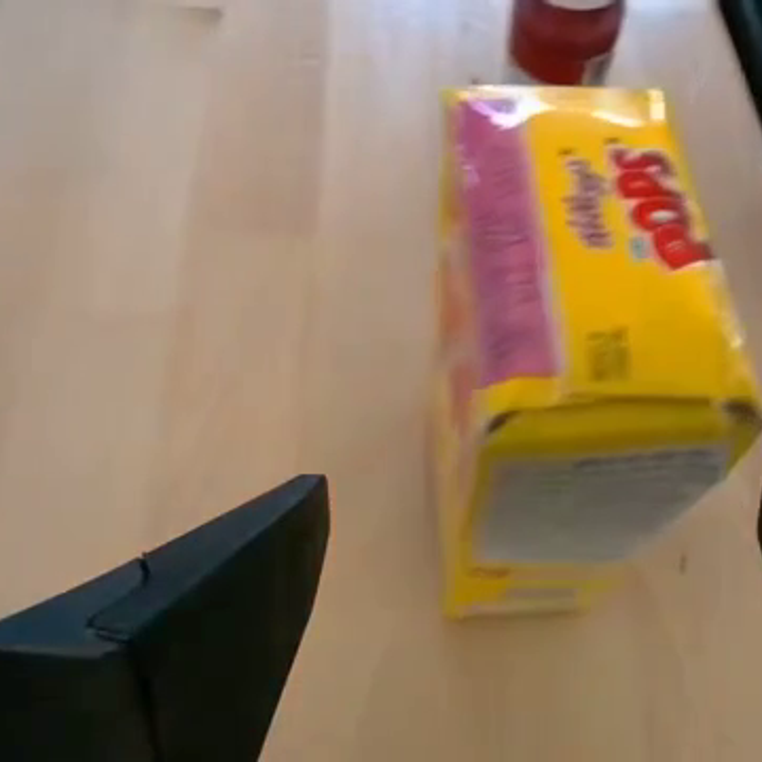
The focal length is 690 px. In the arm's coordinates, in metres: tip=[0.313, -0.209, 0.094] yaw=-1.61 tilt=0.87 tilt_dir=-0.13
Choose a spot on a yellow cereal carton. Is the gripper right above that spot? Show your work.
Yellow cereal carton: pixel (602, 411)
Spot straight below the gripper: (541, 507)
Offset right in the picture: about 0.004 m
Offset up in the picture: about 0.004 m
Picture right, in the arm's axes = (cos(yaw), sin(yaw)) = (cos(-1.61), sin(-1.61)) = (-0.039, -0.999)
Picture up, in the arm's axes = (-sin(yaw), cos(yaw)) = (0.999, -0.039)
Move = offset right * picture right + offset up * picture up = 0.004 * (-0.039, -0.999) + 0.004 * (0.999, -0.039) = (0.004, -0.004) m
Target = tip + move = (0.313, -0.209) + (0.004, -0.004) = (0.317, -0.213) m
Distance to move = sqrt(0.004^2 + (-0.004)^2) = 0.006 m
Lined up (within 0.02 m)? 0.006 < 0.02, so yes
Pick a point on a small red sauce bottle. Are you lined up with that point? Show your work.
Small red sauce bottle: pixel (572, 43)
Spot straight below the gripper: (541, 507)
Offset right in the picture: about 0.020 m
Offset up in the picture: about 0.152 m
Picture right, in the arm's axes = (cos(yaw), sin(yaw)) = (cos(-1.61), sin(-1.61)) = (-0.039, -0.999)
Picture up, in the arm's axes = (-sin(yaw), cos(yaw)) = (0.999, -0.039)
Move = offset right * picture right + offset up * picture up = 0.020 * (-0.039, -0.999) + 0.152 * (0.999, -0.039) = (0.151, -0.026) m
Target = tip + move = (0.313, -0.209) + (0.151, -0.026) = (0.464, -0.235) m
Distance to move = sqrt(0.151^2 + (-0.026)^2) = 0.153 m
Lined up (within 0.02 m)? 0.153 >= 0.02, so no
